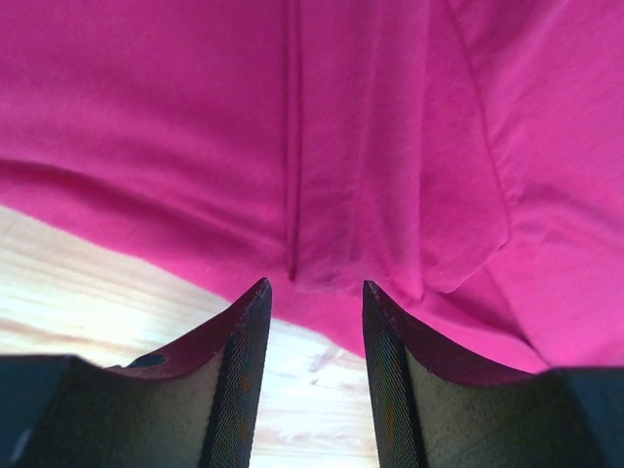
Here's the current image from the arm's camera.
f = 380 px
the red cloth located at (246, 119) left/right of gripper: left
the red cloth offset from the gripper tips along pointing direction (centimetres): 3.3
